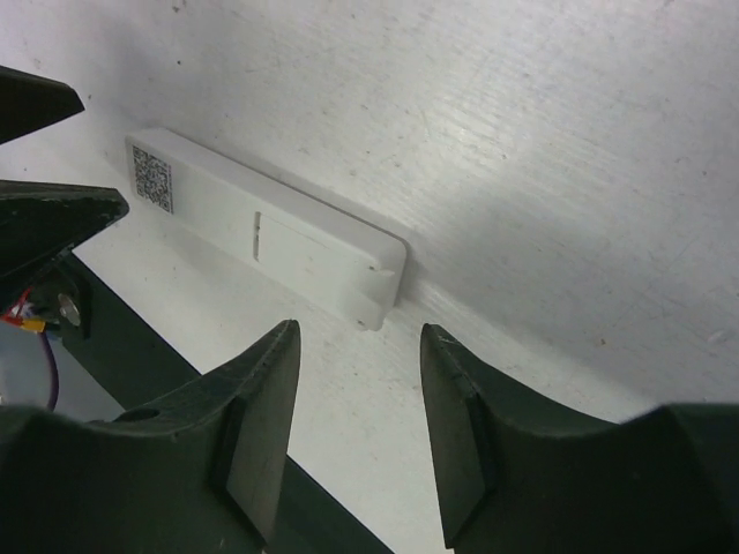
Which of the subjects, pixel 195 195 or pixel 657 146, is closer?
pixel 657 146

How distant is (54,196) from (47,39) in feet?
0.528

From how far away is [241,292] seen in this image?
0.247m

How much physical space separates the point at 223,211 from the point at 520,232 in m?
0.122

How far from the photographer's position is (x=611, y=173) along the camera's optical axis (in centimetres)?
12.7

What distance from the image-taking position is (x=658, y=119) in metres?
0.116

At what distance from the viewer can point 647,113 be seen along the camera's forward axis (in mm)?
117

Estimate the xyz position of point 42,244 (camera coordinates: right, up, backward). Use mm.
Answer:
(-120, 12, -166)

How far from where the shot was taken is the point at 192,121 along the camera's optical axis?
215 mm

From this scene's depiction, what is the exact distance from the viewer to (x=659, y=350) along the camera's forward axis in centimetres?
13.8

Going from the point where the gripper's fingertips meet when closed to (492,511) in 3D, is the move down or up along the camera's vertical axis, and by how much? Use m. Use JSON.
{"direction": "down", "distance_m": 0.017}

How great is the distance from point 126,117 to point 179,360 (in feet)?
0.540

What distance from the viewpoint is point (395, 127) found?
158mm

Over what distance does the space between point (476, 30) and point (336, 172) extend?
7.2cm

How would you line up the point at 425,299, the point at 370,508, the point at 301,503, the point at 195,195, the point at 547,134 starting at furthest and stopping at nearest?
the point at 301,503
the point at 370,508
the point at 195,195
the point at 425,299
the point at 547,134

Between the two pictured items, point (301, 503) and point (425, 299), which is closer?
point (425, 299)

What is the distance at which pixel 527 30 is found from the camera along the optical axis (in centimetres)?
12.5

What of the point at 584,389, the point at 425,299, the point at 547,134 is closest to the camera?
the point at 547,134

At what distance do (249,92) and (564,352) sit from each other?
0.521ft

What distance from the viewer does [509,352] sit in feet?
0.551

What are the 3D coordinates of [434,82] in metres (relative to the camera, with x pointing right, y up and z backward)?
(0.022, 0.062, -0.145)

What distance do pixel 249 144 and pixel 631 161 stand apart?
0.148 m

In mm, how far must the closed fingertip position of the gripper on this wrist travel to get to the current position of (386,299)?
23

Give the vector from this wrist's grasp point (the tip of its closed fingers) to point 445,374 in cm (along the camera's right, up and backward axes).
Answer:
(2.1, -0.4, 4.6)

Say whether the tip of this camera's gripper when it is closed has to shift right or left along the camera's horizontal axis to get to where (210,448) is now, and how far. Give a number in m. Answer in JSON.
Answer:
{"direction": "left", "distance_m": 0.020}

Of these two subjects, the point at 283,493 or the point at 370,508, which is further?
the point at 283,493

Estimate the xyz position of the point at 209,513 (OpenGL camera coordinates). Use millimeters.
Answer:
(-23, -35, -65)
